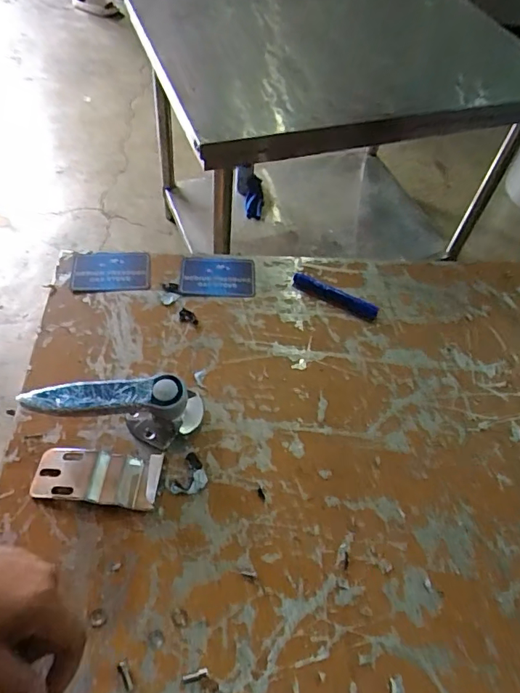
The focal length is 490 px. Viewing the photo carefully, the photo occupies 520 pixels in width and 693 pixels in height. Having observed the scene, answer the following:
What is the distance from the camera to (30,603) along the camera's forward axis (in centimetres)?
33.2

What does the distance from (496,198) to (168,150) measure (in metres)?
1.203

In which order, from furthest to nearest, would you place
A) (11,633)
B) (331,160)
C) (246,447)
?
(331,160) → (246,447) → (11,633)

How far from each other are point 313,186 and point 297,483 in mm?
1404

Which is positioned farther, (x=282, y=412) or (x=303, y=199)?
(x=303, y=199)

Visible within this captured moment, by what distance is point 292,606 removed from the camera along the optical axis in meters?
0.494

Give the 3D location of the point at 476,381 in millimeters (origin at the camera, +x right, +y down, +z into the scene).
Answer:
(286, 45, 649)

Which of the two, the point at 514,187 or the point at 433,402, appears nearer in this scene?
the point at 433,402

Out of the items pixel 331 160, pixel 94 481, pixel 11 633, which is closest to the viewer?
pixel 11 633

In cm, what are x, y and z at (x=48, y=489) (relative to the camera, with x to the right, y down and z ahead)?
(-23.1, 15.6, 53.8)

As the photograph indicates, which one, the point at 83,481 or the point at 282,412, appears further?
the point at 282,412

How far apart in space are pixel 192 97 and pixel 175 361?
72.7 centimetres

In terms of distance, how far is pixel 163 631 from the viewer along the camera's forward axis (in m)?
0.474

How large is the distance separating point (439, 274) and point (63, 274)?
559mm

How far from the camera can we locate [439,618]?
1.588 ft

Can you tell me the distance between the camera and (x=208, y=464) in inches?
22.44

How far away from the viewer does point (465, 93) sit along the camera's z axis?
1.332 m

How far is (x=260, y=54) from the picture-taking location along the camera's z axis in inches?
45.11

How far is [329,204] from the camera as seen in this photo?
1737 mm

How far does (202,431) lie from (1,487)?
0.748 feet

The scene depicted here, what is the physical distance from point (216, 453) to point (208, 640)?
0.188 meters

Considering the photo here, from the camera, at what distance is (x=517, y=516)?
559 millimetres

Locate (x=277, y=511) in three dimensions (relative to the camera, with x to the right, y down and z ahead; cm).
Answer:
(2.0, 18.2, 54.6)
